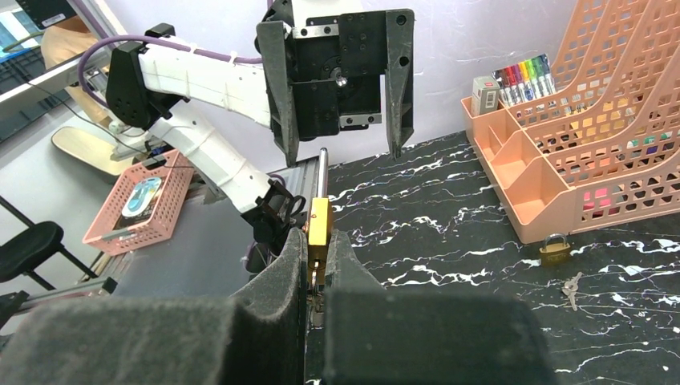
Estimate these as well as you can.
- how about the key at (572, 284), is it farther than 20 cm from the camera
(yes/no)
= yes
- What depth would a depth sensor at the camera report for point (355, 225)? Give it in centimetres.
= 67.2
- What's the distance from my viewpoint to the orange rack at (601, 121)? Give it in centimetres.
= 56.1
- Point (17, 195) and the orange rack at (601, 121): distance? Give it in centimetres.
= 265.2
- Point (17, 195) — depth? Give it in centimetres.
= 194.8
- Find the depth of point (135, 90). Give it in centimetres.
= 44.8
- Report the depth value at point (87, 137). Give it in centimetres.
= 233.3
- Estimate the camera's range to point (569, 23). Give it in centimetres.
= 61.0
